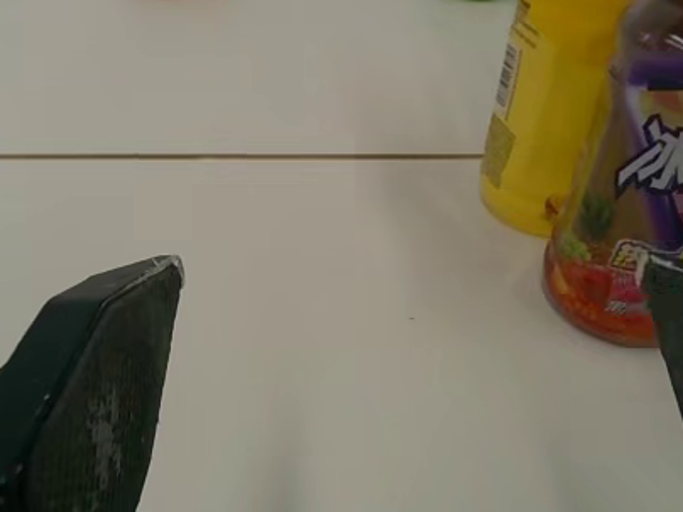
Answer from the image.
Relative to the camera, the spot at pixel column 602, row 195 sits at a depth of 0.216 m.
The spot at pixel column 291, row 208 lies at a distance from the spot at pixel column 602, row 195 of about 0.135 m.
The z-distance from the camera to the spot at pixel column 81, row 328 is 0.073 m.
The camera sees the spot at pixel column 291, row 208 at a depth of 0.297 m.
